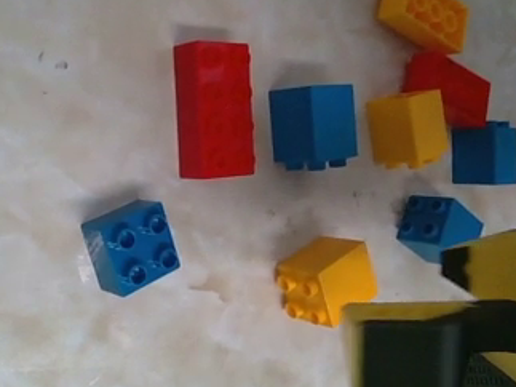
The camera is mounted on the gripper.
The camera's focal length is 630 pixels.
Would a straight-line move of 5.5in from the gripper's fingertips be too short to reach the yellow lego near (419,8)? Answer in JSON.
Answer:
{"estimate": true}
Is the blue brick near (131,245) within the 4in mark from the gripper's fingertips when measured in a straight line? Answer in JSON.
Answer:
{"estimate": false}
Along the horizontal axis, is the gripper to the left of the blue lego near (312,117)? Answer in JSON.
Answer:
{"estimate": true}
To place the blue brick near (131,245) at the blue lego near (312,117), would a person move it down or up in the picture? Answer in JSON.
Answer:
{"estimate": "up"}
